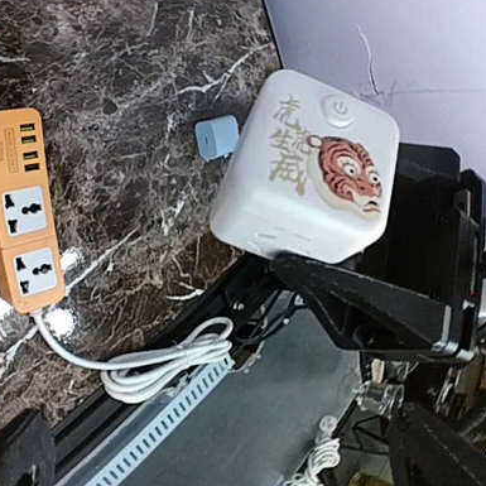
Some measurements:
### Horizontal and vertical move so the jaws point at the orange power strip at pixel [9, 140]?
16 centimetres to the left and 1 centimetre up

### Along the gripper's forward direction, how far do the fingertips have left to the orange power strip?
23 centimetres

